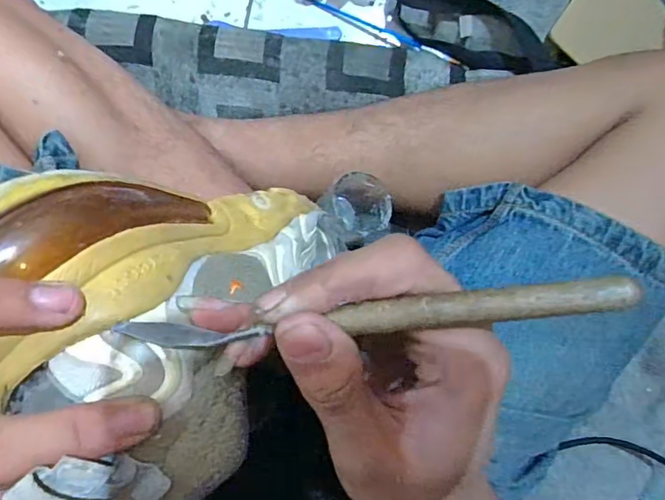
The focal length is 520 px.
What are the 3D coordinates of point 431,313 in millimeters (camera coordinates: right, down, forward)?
(28, 18, 150)

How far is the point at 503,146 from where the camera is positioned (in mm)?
401

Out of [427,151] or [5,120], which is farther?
[427,151]

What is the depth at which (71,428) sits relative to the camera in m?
0.150

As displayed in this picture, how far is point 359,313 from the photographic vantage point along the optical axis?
155mm

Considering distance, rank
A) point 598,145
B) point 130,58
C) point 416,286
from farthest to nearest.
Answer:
point 130,58 > point 598,145 > point 416,286

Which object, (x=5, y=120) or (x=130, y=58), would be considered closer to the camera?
(x=5, y=120)

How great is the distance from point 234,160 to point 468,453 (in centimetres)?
32.9

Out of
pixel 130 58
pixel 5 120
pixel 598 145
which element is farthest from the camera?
pixel 130 58

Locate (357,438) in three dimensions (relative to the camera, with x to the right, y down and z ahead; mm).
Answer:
(8, 60, 166)

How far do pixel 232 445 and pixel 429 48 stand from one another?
0.418 metres

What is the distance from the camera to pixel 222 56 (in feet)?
1.513

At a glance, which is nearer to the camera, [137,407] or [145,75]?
[137,407]

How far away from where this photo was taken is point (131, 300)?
17.3cm

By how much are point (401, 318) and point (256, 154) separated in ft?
1.024

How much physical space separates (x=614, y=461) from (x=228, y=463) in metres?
0.436

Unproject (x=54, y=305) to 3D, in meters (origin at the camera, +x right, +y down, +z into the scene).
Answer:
(-0.081, 0.016, 0.154)

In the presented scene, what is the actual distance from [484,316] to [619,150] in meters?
0.295

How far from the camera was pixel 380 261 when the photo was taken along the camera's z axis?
15.3 centimetres

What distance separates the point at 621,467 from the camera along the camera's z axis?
18.64 inches

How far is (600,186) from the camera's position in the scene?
1.248ft

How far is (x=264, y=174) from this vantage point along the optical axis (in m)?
0.437

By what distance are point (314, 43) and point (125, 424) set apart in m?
0.393
